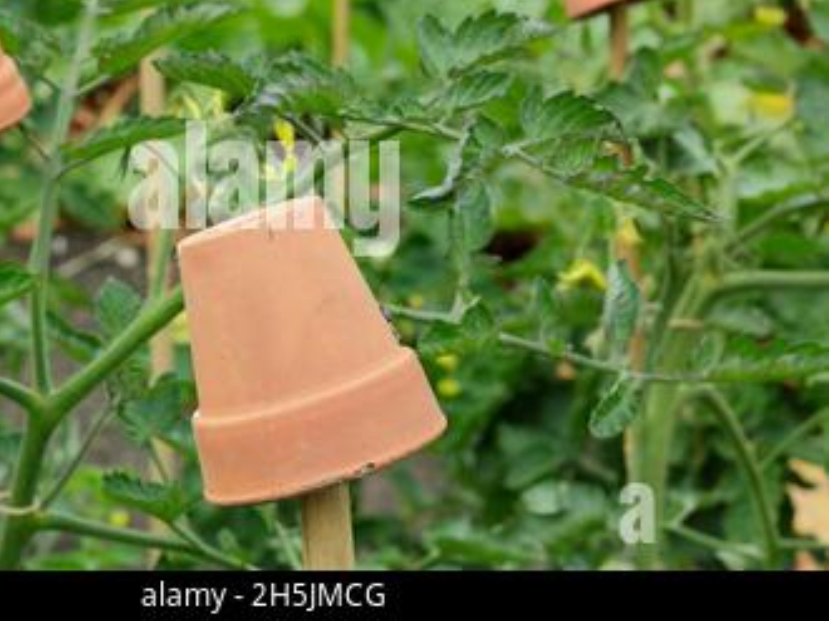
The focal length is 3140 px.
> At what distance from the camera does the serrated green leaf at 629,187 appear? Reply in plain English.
The distance from the camera to the serrated green leaf at 629,187 comes out to 40.9in.
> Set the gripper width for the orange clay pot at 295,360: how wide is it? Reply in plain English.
The real-world width of the orange clay pot at 295,360 is close to 3.4in.
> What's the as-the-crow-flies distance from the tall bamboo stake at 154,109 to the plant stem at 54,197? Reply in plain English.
The distance separating the tall bamboo stake at 154,109 and the plant stem at 54,197 is roughly 6.8in.
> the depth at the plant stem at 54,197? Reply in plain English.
The distance from the camera to the plant stem at 54,197 comes out to 45.6in.
